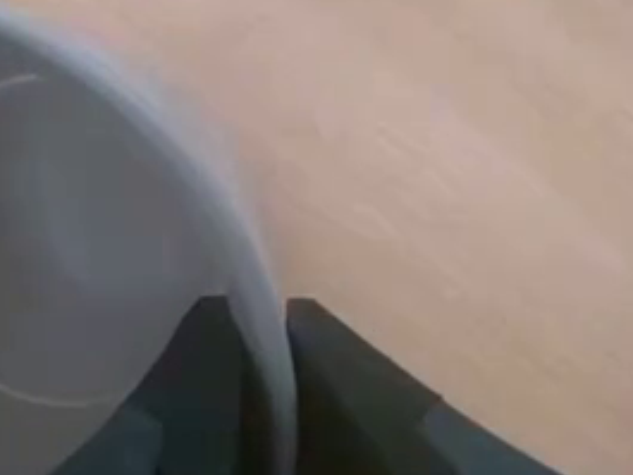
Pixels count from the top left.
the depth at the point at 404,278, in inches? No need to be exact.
13
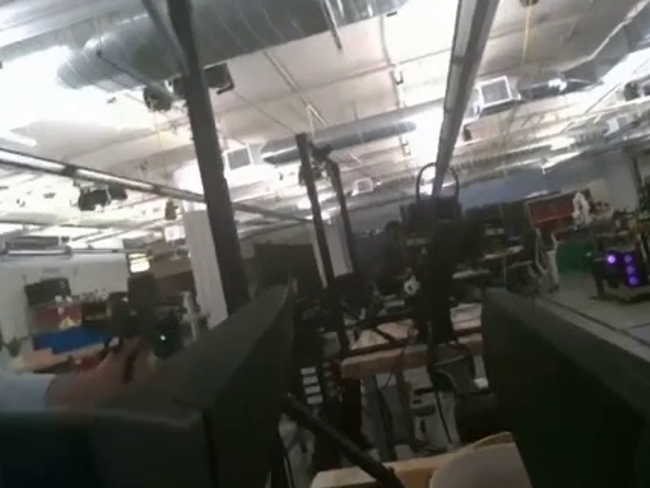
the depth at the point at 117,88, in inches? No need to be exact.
115
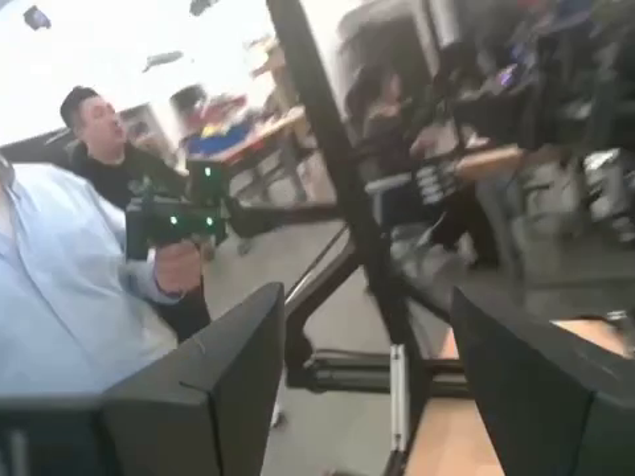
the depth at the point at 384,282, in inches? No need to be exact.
26
